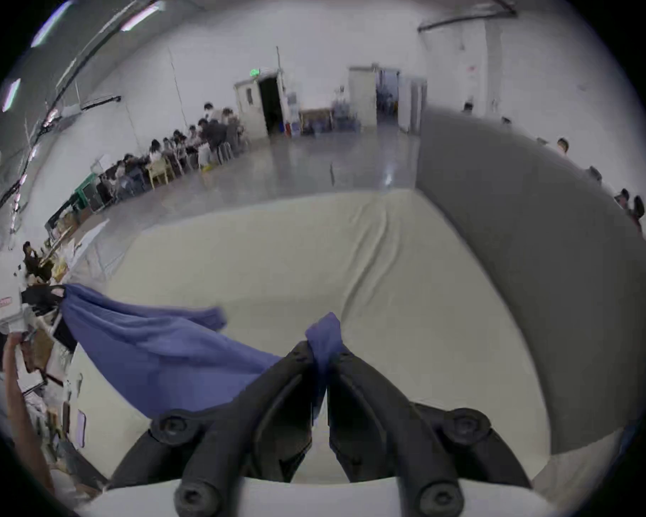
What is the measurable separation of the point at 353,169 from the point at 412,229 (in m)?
2.269

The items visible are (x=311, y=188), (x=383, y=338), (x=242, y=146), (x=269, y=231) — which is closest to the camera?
(x=383, y=338)

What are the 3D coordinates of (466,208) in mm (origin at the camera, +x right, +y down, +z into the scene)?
(590, -206, 681)

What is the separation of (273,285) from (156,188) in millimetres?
5493

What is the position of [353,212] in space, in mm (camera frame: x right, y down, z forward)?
(147, -219, 946)

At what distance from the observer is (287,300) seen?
0.621 meters

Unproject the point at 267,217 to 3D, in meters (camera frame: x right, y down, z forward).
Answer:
(-0.279, -0.209, 0.989)

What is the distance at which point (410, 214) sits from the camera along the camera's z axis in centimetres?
90.2

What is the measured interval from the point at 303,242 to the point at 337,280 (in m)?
0.242

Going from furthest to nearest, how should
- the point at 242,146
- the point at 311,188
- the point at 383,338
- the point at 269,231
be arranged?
the point at 242,146 → the point at 311,188 → the point at 269,231 → the point at 383,338

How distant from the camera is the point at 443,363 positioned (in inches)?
16.92

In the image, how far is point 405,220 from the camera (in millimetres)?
870

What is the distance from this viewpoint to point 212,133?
337.5 centimetres

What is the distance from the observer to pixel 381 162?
9.711ft

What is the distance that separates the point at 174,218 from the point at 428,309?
299.4 cm

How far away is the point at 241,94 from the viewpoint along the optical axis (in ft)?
15.068

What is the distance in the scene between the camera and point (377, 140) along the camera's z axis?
164.90 inches

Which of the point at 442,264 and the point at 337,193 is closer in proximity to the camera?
the point at 442,264

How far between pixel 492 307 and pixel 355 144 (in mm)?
4357

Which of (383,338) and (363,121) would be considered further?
(363,121)

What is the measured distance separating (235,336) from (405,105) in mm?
6928

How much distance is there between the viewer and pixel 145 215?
2.633 m

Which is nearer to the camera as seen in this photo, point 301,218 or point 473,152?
point 473,152
